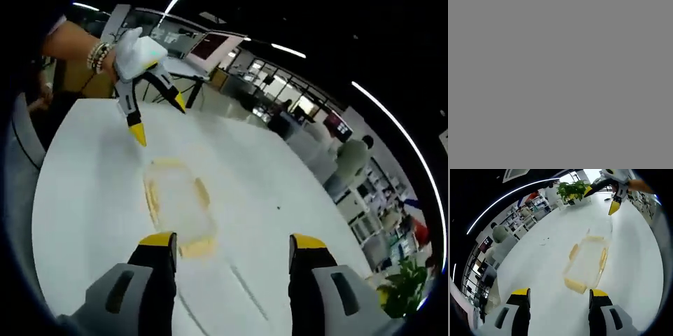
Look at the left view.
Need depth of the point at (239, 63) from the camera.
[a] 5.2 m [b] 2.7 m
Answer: a
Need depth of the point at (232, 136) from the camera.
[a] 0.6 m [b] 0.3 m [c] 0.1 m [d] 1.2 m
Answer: a
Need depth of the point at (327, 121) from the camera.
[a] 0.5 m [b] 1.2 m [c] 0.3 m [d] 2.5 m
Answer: d
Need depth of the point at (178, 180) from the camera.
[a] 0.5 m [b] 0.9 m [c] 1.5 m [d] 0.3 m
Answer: d
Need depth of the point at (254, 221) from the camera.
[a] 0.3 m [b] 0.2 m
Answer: a
